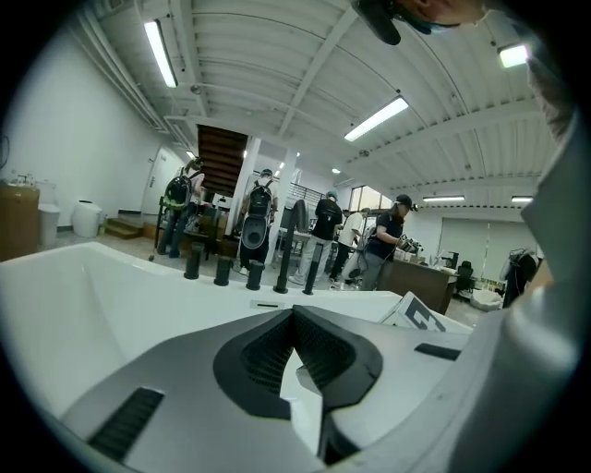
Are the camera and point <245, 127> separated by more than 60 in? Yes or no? Yes
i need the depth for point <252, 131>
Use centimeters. 243.5 cm.
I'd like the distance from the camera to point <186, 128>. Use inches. Roughly 96.7 in from the viewpoint.
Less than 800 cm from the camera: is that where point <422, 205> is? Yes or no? Yes
